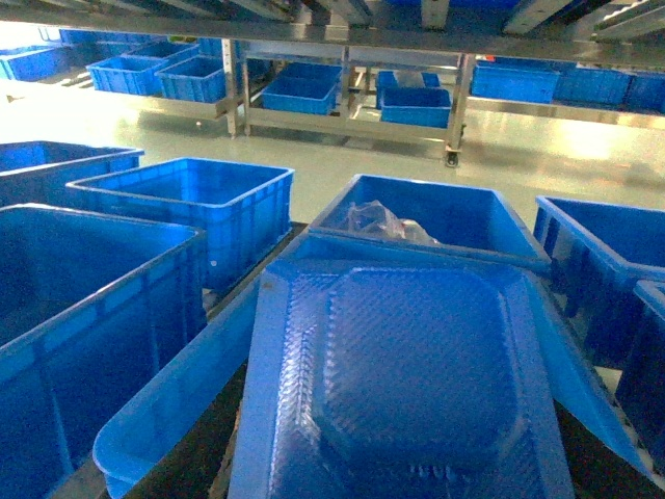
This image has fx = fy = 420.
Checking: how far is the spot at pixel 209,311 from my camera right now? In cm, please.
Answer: 70.8 cm
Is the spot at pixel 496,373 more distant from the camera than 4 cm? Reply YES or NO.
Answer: YES
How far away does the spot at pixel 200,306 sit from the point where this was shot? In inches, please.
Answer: 23.9 in
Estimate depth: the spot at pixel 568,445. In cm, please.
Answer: 6.3 cm
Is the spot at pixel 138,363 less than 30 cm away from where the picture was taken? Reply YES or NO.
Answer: NO
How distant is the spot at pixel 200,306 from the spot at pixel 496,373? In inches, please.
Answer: 23.2 in
